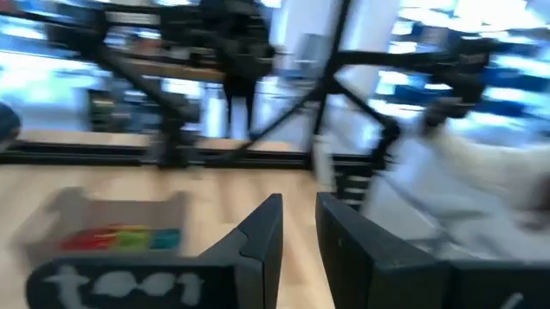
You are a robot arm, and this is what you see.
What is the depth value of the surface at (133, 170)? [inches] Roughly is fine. 26 inches.
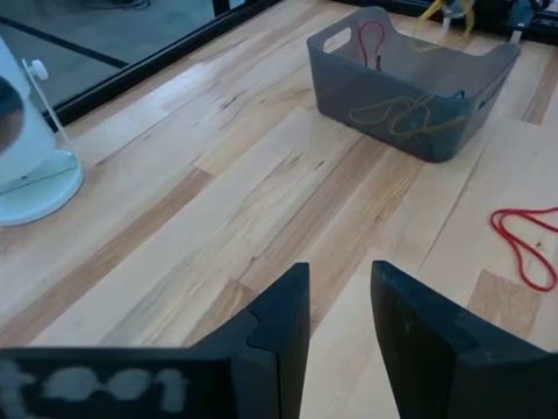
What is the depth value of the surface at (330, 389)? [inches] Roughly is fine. 10 inches.
